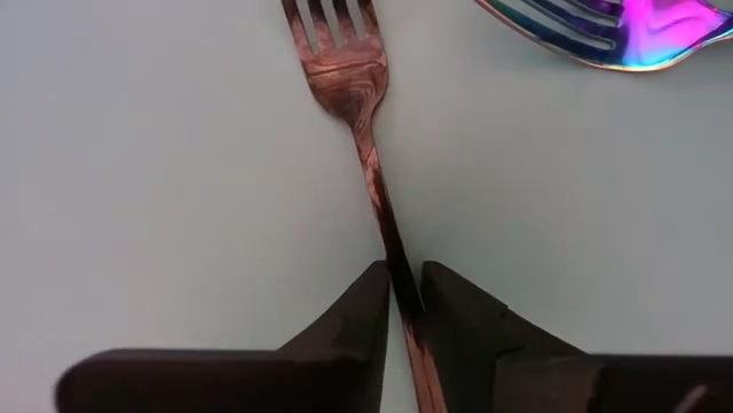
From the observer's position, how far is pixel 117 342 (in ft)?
0.411

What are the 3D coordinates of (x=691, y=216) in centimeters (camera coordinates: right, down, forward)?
(9.4, 0.2, 10.7)

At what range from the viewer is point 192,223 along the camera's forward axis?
121 millimetres

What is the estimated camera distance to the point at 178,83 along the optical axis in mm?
119

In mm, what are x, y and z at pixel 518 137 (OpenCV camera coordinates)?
(44, -22, 110)

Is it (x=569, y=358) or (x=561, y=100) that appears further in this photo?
(x=561, y=100)

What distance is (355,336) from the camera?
63 mm

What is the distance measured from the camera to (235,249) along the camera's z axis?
0.393ft

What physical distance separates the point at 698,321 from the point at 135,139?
18.4 cm

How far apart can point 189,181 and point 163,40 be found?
0.046 m

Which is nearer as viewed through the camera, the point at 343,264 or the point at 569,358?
the point at 569,358

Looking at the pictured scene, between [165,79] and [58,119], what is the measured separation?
0.040 m

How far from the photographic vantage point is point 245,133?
0.118m

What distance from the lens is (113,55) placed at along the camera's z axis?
0.395 feet

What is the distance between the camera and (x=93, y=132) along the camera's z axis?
122 millimetres

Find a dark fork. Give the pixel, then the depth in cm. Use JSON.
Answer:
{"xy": [348, 85], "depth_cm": 10.7}
